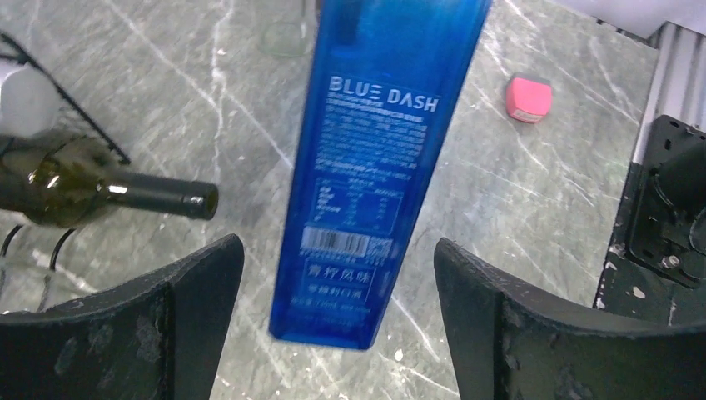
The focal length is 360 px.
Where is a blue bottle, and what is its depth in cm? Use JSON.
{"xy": [395, 45], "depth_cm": 13.0}
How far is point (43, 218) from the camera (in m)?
0.250
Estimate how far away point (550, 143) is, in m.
0.392
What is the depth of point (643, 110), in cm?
42.8
